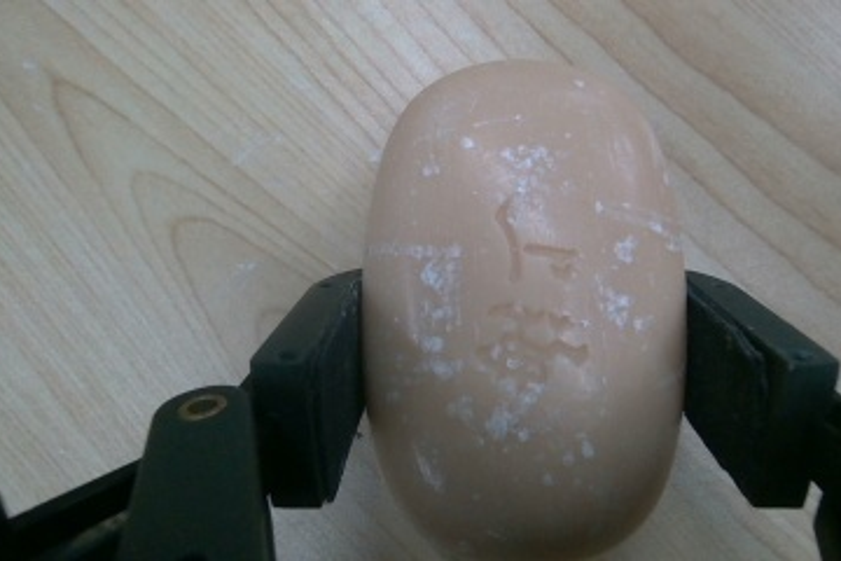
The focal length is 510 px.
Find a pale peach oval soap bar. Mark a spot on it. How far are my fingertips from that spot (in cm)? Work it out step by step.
Where the fingertips would meet: pixel (518, 309), depth ~ 11.2 cm
Pale peach oval soap bar: pixel (524, 286), depth ~ 7.5 cm
Forward = object depth - fingertip depth = 7.5 - 11.2 = -3.7 cm
Right of the fingertips ~ -0.2 cm
Down from the fingertips ~ -0.6 cm
Distance = sqrt(forward**2 + right**2 + down**2) = sqrt((-3.7)**2 + (-0.2)**2 + (-0.6)**2) = 3.8 cm
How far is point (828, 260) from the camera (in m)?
0.113
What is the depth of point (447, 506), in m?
0.077
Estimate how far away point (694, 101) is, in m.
0.118
